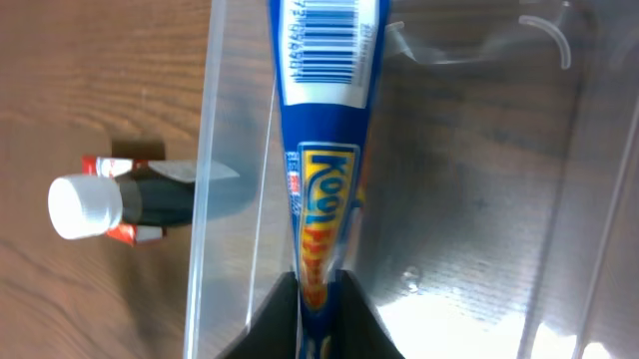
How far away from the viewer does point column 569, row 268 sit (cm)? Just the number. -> 14.6
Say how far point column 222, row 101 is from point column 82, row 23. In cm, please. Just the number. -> 22.7
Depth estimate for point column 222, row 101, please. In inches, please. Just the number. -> 9.6
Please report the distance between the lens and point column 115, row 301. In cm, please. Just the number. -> 34.5
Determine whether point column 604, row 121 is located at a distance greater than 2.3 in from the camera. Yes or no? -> yes
